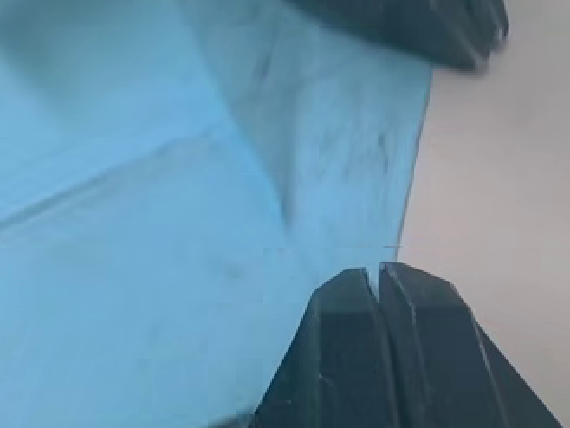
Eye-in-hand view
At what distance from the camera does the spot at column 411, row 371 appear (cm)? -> 6.8 centimeters
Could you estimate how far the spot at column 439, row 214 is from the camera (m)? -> 0.111 meters
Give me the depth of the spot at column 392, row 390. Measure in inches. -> 2.7 inches
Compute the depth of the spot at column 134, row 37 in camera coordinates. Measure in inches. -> 5.1 inches
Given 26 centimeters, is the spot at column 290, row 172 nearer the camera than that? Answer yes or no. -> yes
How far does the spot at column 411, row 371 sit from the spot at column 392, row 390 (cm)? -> 0.3 centimeters
